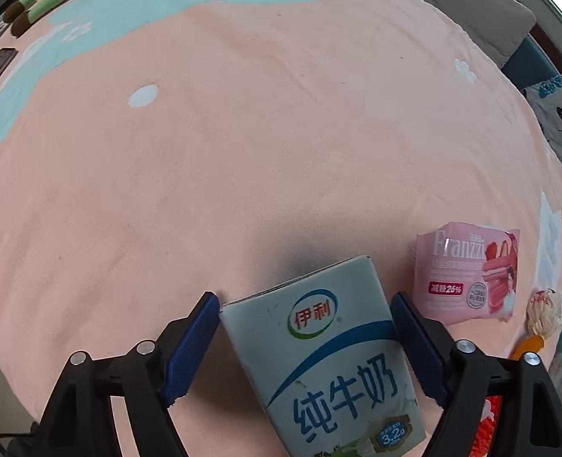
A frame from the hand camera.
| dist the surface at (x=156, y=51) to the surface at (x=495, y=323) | 35.2 centimetres |
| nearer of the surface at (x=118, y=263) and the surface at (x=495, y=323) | the surface at (x=118, y=263) |
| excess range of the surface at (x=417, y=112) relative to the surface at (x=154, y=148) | 4.2 centimetres |
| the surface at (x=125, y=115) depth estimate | 13.6 centimetres |
